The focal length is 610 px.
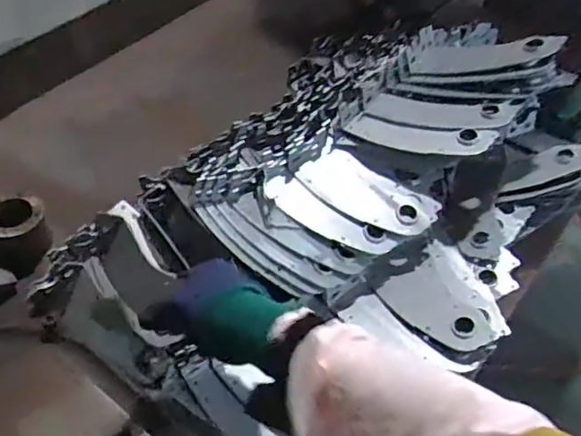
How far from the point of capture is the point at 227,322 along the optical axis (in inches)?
21.68

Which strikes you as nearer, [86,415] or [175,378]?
[86,415]

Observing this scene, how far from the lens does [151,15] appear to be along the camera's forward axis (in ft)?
5.38

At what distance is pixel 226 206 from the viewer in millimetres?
717

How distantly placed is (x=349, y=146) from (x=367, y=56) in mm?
291

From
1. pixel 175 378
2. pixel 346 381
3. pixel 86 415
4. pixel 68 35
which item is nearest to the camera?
pixel 346 381

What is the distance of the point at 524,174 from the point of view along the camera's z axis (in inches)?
32.08

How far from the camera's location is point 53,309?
2.397 feet

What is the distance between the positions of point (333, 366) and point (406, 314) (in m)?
0.27

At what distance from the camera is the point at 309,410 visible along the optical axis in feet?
1.56

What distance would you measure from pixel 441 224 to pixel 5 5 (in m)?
1.05

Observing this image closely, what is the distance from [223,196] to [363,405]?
349mm

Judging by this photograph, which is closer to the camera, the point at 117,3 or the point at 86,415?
the point at 86,415

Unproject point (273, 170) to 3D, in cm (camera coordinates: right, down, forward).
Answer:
(-2.1, -6.0, 76.4)

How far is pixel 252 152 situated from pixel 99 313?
27.6 cm

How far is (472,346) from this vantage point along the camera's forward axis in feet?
2.16

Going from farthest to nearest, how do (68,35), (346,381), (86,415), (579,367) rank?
(579,367)
(68,35)
(86,415)
(346,381)

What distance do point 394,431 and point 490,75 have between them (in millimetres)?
527

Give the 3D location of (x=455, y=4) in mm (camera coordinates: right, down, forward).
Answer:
(316, -411, 1182)

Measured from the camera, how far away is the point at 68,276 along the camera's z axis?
73.6 cm

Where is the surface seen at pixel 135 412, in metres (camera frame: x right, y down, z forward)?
(-0.165, 0.207, 0.651)

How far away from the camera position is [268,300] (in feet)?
1.79

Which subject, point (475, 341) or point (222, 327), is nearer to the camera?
point (222, 327)
